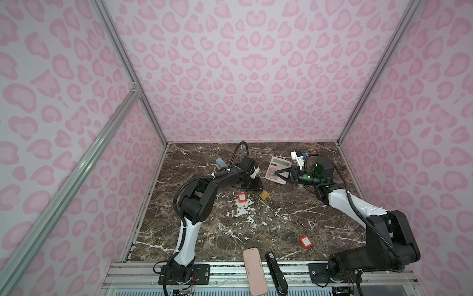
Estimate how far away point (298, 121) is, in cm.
115.2
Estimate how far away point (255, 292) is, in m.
0.690
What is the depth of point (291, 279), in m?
0.739
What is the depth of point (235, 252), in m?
0.805
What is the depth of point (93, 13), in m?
0.693
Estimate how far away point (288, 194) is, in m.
0.984
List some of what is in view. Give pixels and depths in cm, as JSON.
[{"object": "brass padlock", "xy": [264, 194], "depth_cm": 96.8}, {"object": "pink calculator", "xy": [276, 164], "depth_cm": 108.0}, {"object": "black stapler", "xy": [282, 286], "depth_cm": 67.1}, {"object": "pink case", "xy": [257, 283], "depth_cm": 70.7}, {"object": "aluminium base rail", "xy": [383, 278], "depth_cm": 74.1}, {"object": "blue stapler", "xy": [220, 163], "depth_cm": 104.4}]
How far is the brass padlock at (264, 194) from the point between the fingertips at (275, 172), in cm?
21.3
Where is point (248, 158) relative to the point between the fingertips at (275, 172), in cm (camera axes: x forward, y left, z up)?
3.3, 11.8, 5.8
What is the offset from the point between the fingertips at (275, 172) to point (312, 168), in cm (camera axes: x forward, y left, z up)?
-6.3, -13.7, 2.1
